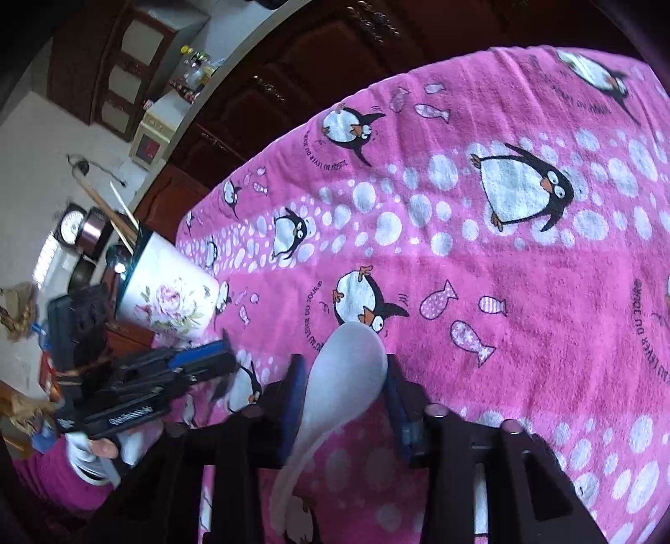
Tell me the distance from the camera to the flowered cup at (167, 301). Roughly is fine. Write numbers in words. -> twenty-four centimetres
Can you tell if the point at (387, 163) is closer to the camera than the point at (271, 185)? (Y/N) -> Y
I need the depth offset of the point at (469, 368) relative to the point at (521, 460), please. Roughly is fine. Write numbers in words. -> five centimetres
is the point at (499, 330) more distant from the lens than the point at (122, 345)
(Y/N) -> N
